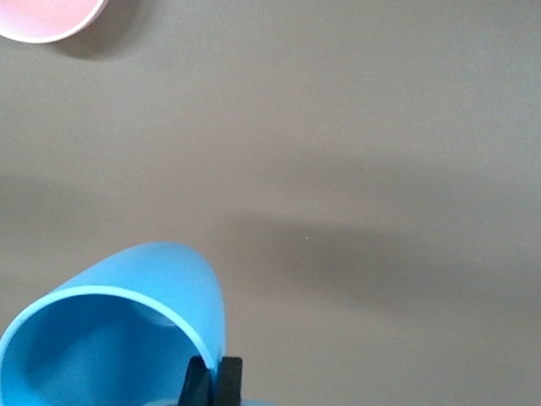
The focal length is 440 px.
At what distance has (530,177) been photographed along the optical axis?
0.436m

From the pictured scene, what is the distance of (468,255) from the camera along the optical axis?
458mm

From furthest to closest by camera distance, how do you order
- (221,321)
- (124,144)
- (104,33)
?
(124,144) > (104,33) > (221,321)

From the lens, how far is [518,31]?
1.311 ft

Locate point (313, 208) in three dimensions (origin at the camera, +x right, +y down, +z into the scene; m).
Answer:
(0.042, 0.006, 0.440)

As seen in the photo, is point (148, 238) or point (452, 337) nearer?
point (148, 238)

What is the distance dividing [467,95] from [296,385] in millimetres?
351

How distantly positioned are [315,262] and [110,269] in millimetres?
318

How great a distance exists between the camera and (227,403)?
124 millimetres

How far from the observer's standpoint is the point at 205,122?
0.416 metres

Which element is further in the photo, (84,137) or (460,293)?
(460,293)

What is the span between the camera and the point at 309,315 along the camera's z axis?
1.553 feet

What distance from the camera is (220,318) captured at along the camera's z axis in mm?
180

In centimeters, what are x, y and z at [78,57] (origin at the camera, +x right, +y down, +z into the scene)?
(-17.4, -13.2, 39.7)

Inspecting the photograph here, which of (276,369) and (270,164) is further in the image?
(276,369)

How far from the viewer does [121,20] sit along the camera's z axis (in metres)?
0.389

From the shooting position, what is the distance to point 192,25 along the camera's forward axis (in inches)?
15.44

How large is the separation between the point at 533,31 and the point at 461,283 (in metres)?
0.243

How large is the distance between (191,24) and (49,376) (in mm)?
320

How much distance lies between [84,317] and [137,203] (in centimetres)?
25.2

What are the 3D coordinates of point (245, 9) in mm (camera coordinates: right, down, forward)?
(-22, -167, 390)

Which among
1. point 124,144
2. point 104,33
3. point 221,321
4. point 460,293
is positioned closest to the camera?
point 221,321

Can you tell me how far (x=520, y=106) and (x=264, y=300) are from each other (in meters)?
0.307
